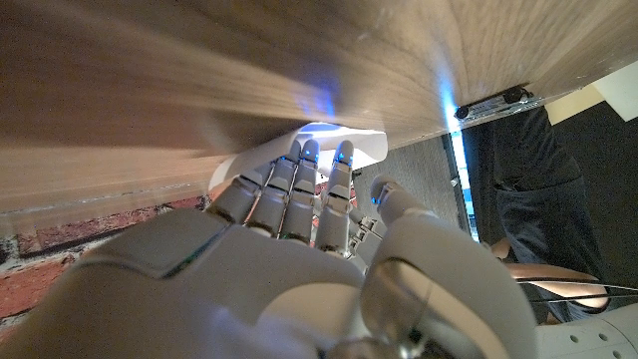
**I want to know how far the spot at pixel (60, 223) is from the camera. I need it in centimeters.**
33.6 cm.

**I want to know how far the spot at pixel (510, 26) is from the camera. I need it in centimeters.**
8.7 cm.

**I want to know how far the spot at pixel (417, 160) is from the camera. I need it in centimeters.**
191.8 cm.

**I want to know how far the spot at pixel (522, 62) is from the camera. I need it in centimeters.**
14.0 cm.

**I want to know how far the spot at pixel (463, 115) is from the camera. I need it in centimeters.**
25.5 cm.

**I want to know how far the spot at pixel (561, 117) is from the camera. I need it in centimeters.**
135.3 cm.

